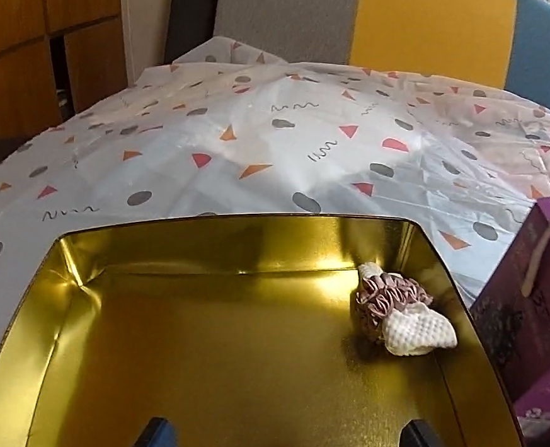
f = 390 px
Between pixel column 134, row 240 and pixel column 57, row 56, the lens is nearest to pixel column 134, row 240.
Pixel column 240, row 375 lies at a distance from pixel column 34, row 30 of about 119.4 centimeters.
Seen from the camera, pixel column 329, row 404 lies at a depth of 21.0 centimeters.
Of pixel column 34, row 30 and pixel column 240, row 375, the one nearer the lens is pixel column 240, row 375.
